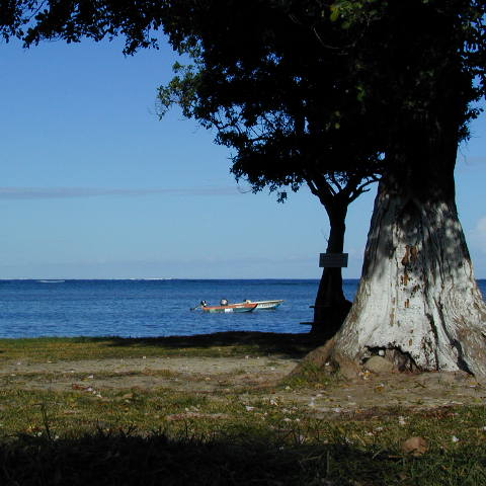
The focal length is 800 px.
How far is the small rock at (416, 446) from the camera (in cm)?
637.9
